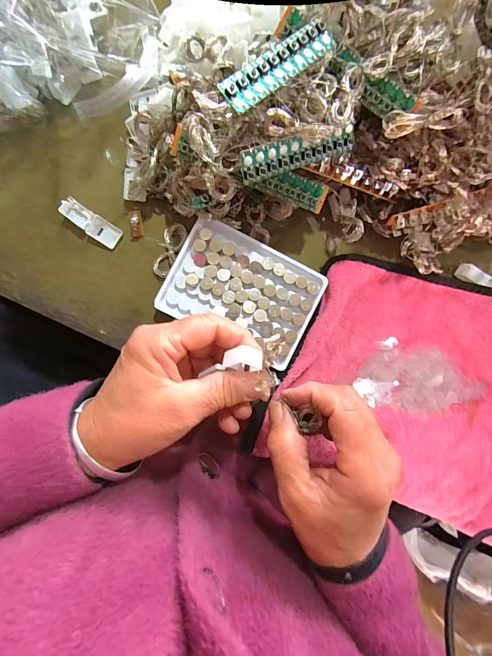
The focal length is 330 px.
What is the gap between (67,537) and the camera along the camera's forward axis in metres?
0.18

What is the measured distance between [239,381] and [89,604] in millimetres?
136

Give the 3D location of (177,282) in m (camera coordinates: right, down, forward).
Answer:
(-0.061, -0.040, 0.298)

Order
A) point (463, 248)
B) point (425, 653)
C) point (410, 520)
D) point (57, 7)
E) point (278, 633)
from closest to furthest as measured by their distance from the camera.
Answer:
point (278, 633), point (425, 653), point (57, 7), point (463, 248), point (410, 520)

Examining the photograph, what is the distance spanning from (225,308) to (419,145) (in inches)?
7.82

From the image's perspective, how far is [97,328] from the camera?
0.31 metres

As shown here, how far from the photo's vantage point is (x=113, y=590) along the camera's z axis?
0.543 feet

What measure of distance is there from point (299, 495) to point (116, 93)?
0.29 meters

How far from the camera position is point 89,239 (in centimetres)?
30.4

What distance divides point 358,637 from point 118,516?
0.552ft

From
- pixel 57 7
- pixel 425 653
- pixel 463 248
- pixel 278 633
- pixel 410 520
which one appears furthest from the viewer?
pixel 410 520

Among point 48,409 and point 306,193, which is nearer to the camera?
point 48,409

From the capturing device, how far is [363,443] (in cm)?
20.1

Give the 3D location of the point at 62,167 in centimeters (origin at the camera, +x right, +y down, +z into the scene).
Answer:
(-16.8, -14.7, 30.5)

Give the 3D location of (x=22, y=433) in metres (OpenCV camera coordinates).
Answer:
(-0.133, 0.063, 0.198)

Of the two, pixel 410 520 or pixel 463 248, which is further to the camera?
pixel 410 520

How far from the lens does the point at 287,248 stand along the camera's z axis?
315 millimetres

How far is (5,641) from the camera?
0.13 metres

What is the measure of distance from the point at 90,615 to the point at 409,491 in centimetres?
28.1

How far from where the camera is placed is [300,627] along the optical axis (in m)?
0.20

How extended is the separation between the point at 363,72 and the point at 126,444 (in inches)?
11.55

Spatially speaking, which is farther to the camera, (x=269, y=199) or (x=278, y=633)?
(x=269, y=199)

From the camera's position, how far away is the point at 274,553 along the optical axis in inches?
9.74
